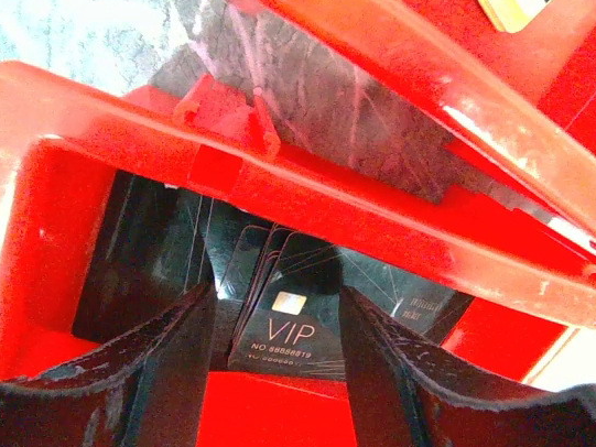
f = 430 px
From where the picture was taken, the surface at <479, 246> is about 8.3 centimeters away.
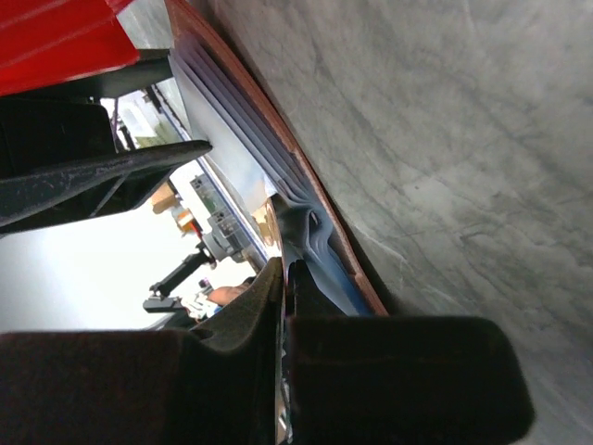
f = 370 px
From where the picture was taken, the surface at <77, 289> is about 306.7 centimeters away.
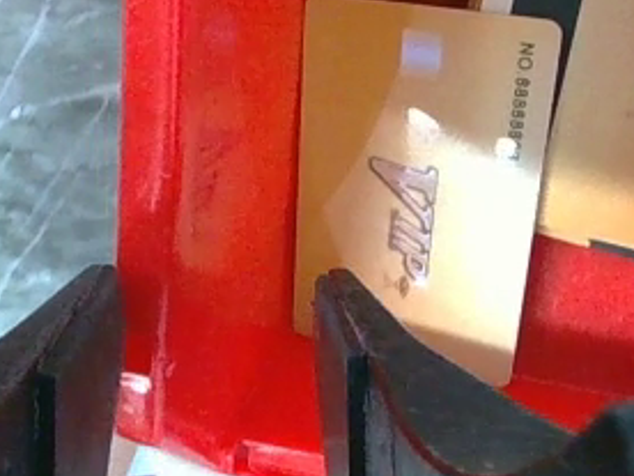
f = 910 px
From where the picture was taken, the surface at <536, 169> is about 18.5 centimeters away.
